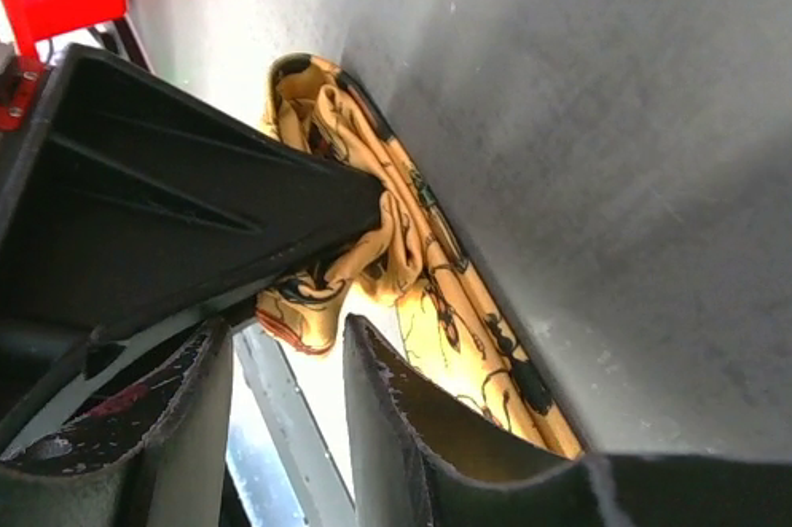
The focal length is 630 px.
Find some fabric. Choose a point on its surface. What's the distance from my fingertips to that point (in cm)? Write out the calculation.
Where the fingertips would meet: at (288, 327), depth ≈ 14.9 cm
Fabric: at (408, 265), depth ≈ 14.7 cm
Ahead = object depth − fingertip depth = 14.7 − 14.9 = -0.2 cm
Right of the fingertips ≈ 2.8 cm
Down from the fingertips ≈ -1.5 cm
Straight-line distance = √(ahead² + right² + down²) = √((-0.2)² + 2.8² + (-1.5)²) = 3.2 cm
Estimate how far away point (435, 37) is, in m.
0.123
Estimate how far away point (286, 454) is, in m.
0.400
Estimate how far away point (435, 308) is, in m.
0.146
